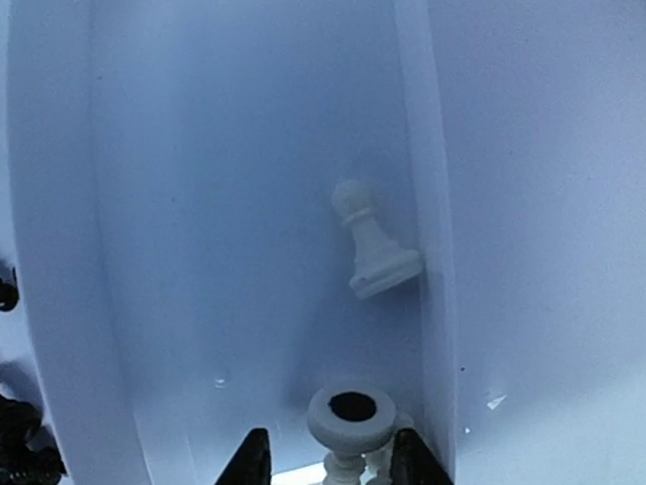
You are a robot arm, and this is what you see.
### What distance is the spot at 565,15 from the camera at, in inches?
3.5 in

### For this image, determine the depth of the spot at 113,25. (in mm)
98 mm

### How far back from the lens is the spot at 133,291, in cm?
10.7 cm

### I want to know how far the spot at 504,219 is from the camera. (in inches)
3.8 in

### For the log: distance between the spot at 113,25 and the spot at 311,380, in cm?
10.2 cm

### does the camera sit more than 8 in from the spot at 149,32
No

